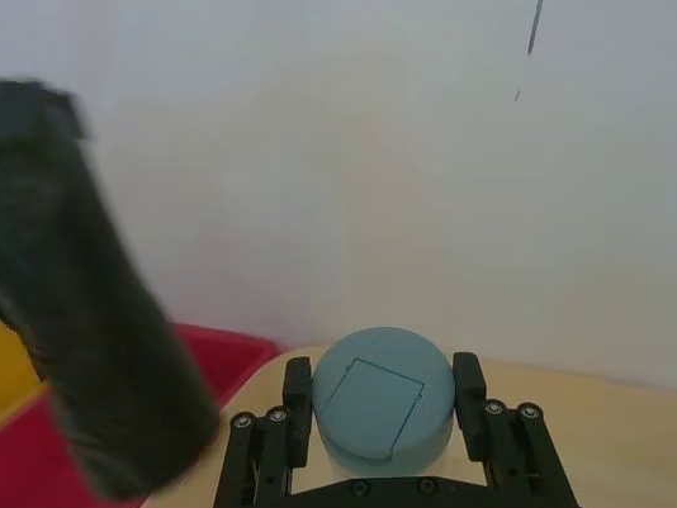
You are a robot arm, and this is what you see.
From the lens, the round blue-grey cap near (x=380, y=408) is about 15.3 centimeters away.
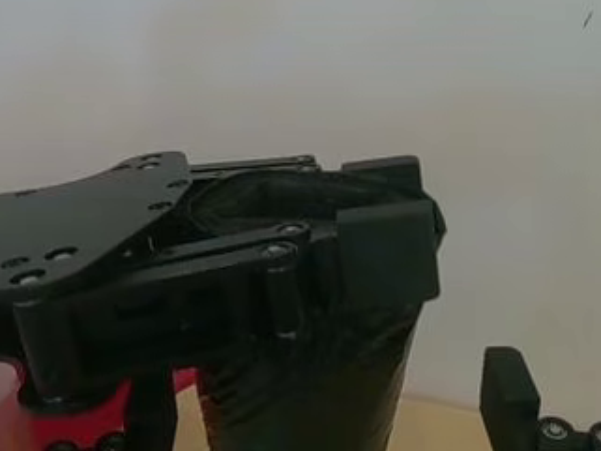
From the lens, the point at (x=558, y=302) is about 33.5 centimeters away.
